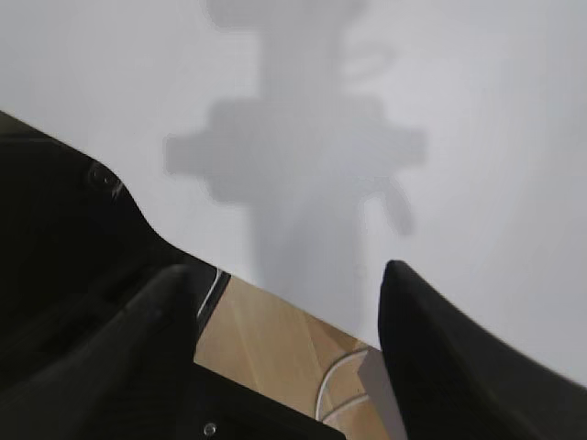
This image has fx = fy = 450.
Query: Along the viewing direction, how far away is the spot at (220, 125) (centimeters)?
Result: 25.5cm
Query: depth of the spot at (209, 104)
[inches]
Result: 10.0in
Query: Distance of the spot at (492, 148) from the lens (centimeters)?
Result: 26.7cm
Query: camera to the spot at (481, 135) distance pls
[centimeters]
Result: 26.6cm
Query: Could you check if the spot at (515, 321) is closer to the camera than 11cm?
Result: nope
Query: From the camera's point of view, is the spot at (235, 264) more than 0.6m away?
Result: nope
